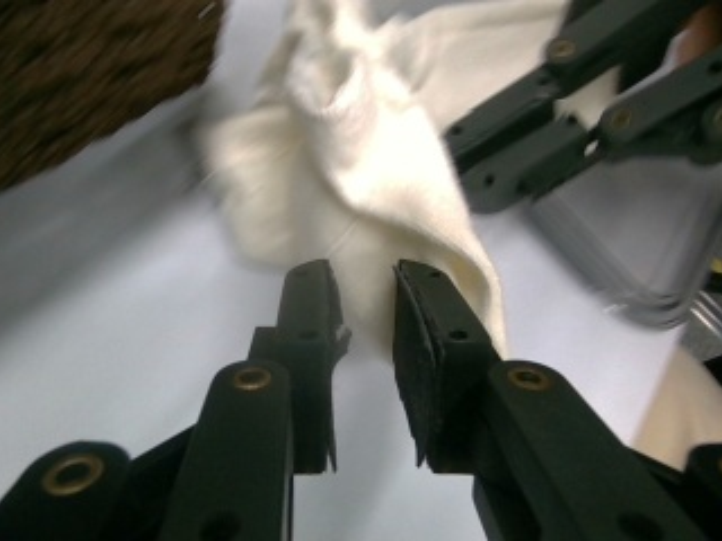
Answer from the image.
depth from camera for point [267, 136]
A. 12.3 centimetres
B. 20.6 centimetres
A
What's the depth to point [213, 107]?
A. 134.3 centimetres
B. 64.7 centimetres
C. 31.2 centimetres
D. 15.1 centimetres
D
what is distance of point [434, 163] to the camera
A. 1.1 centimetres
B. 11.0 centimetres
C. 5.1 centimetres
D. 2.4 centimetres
B
